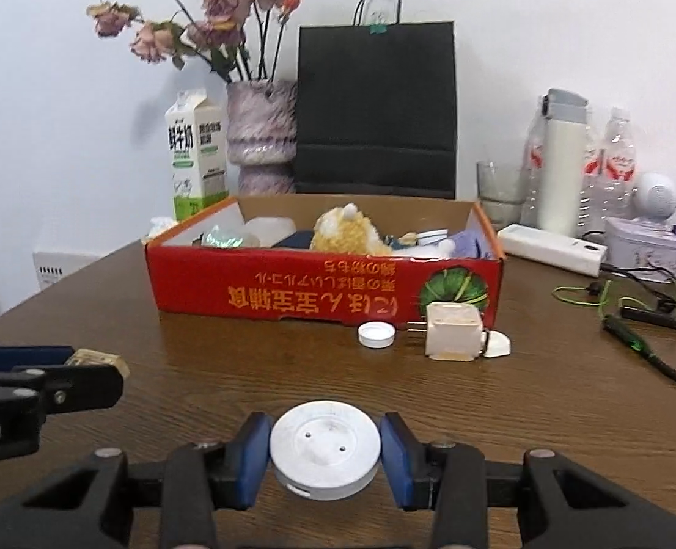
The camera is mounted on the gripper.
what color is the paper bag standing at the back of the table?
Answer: The paper bag is black.
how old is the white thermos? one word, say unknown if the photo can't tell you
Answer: Unknown
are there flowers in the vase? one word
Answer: Yes
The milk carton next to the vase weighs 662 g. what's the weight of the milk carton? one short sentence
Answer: The milk carton weighs 662 g.
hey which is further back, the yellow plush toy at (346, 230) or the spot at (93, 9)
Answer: the spot at (93, 9)
